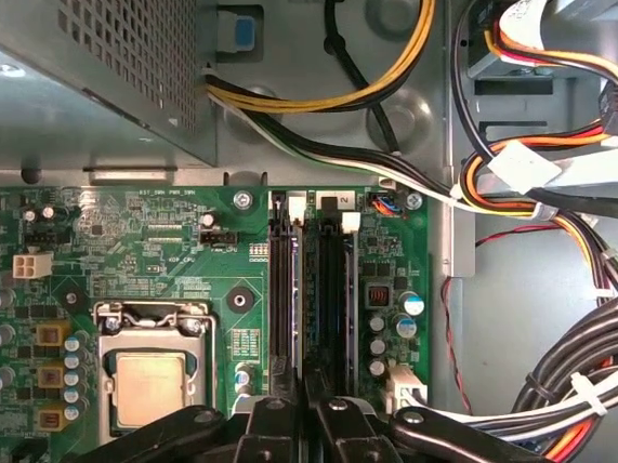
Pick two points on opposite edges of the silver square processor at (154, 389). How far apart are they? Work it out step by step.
Real span: about 3.0 cm
Opposite edges: (115, 388), (184, 391)
Span in pixels = sqrt((184 - 115)^2 + (391 - 388)^2) = 69 px
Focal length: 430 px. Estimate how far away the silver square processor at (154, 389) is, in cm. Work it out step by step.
Distance from the camera = focal length * real span / span in pixels = 430 * 3.0 / 69 = 18.7 cm
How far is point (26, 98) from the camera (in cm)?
7.5
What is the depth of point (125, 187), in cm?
19.0
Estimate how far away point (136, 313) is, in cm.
18.6
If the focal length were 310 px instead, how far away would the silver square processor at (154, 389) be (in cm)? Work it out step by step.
Distance from the camera = focal length * real span / span in pixels = 310 * 3.0 / 69 = 13.5 cm
